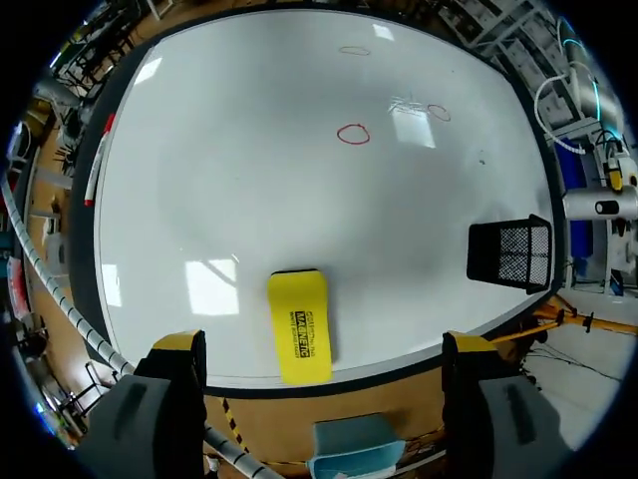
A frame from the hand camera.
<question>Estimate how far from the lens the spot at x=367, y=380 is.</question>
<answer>~0.205 meters</answer>
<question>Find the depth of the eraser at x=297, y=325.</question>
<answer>~0.168 meters</answer>
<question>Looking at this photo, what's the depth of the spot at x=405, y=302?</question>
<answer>~0.209 meters</answer>
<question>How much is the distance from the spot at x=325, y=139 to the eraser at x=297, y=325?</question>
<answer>~0.182 meters</answer>
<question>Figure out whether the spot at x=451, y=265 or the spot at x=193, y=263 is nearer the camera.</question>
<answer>The spot at x=193, y=263</answer>
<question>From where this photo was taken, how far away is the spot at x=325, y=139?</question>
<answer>~0.199 meters</answer>
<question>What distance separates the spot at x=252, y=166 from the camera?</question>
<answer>~0.189 meters</answer>
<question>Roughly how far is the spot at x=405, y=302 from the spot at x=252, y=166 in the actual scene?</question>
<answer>~0.211 meters</answer>
